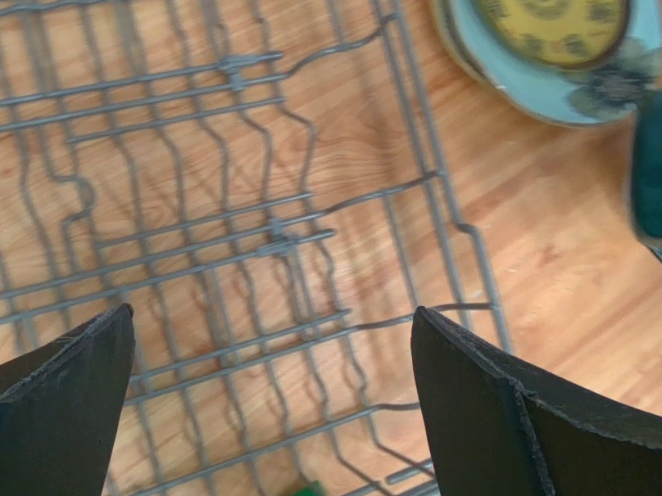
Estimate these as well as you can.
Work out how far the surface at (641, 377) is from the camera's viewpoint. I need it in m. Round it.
~0.47 m
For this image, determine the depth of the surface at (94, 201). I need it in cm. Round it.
~33 cm
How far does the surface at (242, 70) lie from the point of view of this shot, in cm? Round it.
~38 cm
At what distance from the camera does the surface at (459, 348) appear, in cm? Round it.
~11 cm
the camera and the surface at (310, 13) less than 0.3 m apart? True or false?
false
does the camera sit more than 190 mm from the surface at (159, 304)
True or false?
true
